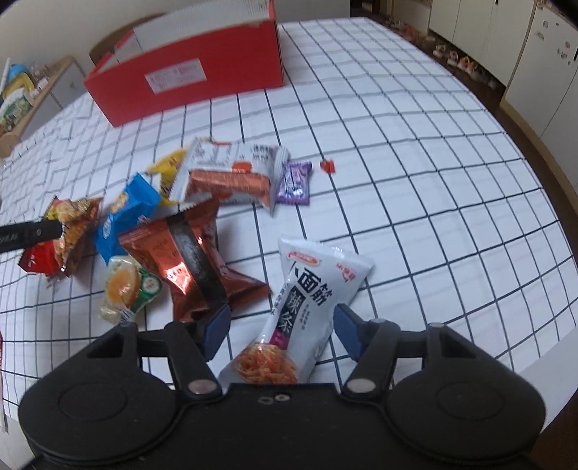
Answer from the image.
Could you figure out which of the white pouch at [306, 303] and point [248, 137] is farther away? Use a full sentence.

Of the white pouch at [306, 303] and point [248, 137], the more remote from the camera is point [248, 137].

Measure how much further back point [155, 125] is relative to point [161, 369]. A rough figure will do. Use a full sentence.

How much farther point [155, 125] is than point [161, 369] from the camera: 14 cm.

What's the distance from my viewpoint to point [422, 327]? A rough figure will do. Use a full sentence.

Along the camera's viewing axis, point [422, 327] is 18 cm out.

In this picture, how far from the camera is point [111, 232]? A rough figure will do. Use a full sentence.

The camera depth at point [111, 232] is 22 cm.

